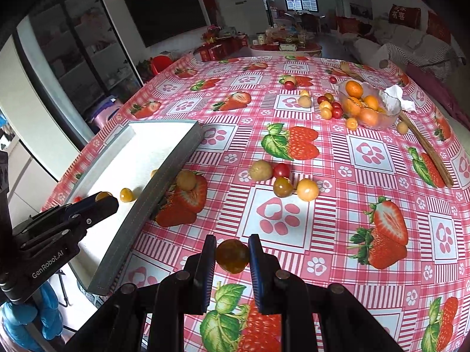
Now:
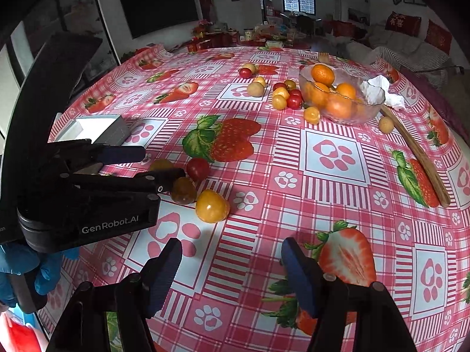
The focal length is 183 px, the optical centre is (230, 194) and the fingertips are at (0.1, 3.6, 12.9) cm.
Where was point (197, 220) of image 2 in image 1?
[295, 200]
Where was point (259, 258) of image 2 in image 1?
[340, 221]
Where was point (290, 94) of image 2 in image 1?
[333, 106]
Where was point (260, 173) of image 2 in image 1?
[328, 167]
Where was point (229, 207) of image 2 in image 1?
[318, 189]
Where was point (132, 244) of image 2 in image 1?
[243, 225]
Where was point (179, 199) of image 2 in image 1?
[277, 187]
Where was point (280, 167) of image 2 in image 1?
[339, 163]
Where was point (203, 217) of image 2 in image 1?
[303, 198]
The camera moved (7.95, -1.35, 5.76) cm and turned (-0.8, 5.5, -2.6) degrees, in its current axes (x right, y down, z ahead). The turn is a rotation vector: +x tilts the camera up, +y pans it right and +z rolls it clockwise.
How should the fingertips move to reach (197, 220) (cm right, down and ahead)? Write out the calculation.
Match in image 1: (295, 200)
Lens distortion: small
Without the rotation = (295, 200) rotated by (0.8, -5.5, 2.6) degrees = (276, 200)
Parallax in x = 276 − 197 = 79 px
Pixels from centre = 276 − 230 = 46 px
Depth = (focal length × move right − pixels from centre × move ahead) ÷ parallax = (183 × 7.95 − 46 × 5.76) ÷ 79 = (1454.85 − 264.96) ÷ 79 = 1189.89 ÷ 79 = 15.1 cm
Right of the camera = (x − centre x) × depth ÷ focal length = (197 − 230) × 15.1 ÷ 183 = -2.7 cm
Down from the camera = (y − centre y) × depth ÷ focal length = (220 − 194) × 15.1 ÷ 183 = 2.1 cm
Offset = (right, down, depth) − fingertips = (-2.7, 2.1, 15.1) − (0.1, 3.6, 12.9) = (-2.8, -1.5, 2.2) cm
Is that point where the fingertips would close? no
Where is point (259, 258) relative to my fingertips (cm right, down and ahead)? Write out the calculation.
Match in image 1: (340, 221)
Lens distortion: too large to triangulate
Estimated depth ≈ 12.2 cm
Right of the camera ≈ 2.0 cm
Down from the camera ≈ 4.5 cm
Offset = (right, down, depth) − fingertips = (2.0, 4.5, 12.2) − (0.1, 3.6, 12.9) = (1.9, 0.9, -0.7) cm
Is that point where the fingertips would close? yes
